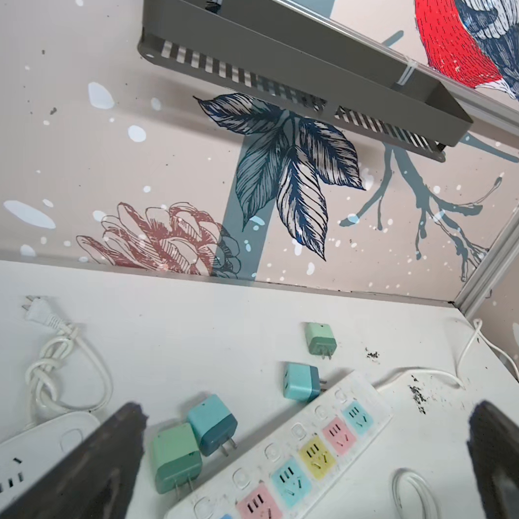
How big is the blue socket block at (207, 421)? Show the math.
Physical size ~ 4.9 cm
Opposite edges: (195, 406), (224, 443)
Apparent size = sqrt((224 - 195)**2 + (443 - 406)**2) = 47 px
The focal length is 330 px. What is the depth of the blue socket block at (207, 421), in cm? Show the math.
Depth = focal length * physical size / apparent size = 330 * 4.9 / 47 = 34.4 cm
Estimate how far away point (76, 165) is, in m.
0.481
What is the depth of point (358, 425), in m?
0.424
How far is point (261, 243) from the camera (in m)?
0.635
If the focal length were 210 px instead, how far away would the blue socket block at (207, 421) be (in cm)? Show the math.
Depth = focal length * physical size / apparent size = 210 * 4.9 / 47 = 21.9 cm
